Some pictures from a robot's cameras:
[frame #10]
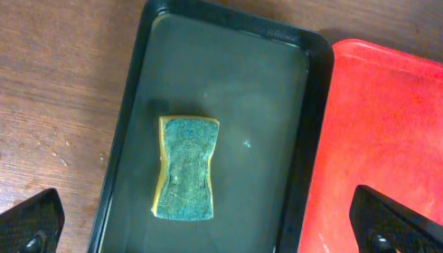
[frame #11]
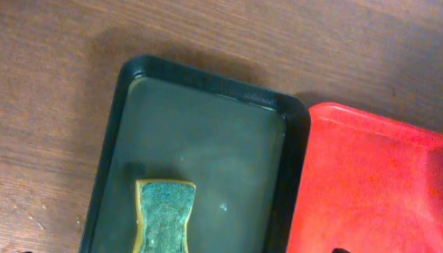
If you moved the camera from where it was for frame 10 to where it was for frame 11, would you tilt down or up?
up
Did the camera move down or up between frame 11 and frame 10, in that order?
down
